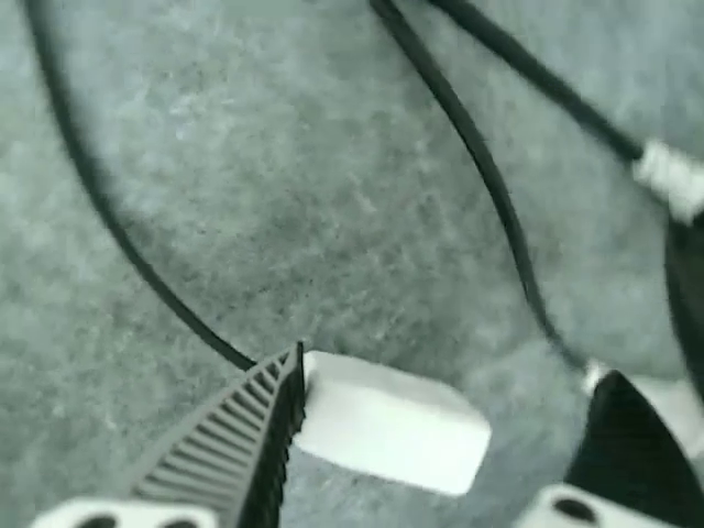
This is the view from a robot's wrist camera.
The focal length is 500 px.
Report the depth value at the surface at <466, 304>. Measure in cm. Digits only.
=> 13.1
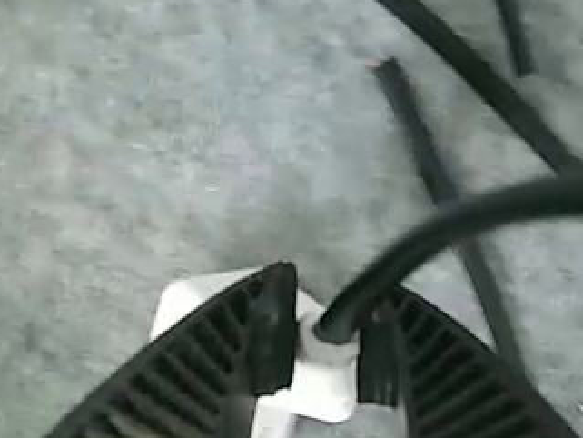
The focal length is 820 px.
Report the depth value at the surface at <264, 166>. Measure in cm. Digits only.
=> 18.2
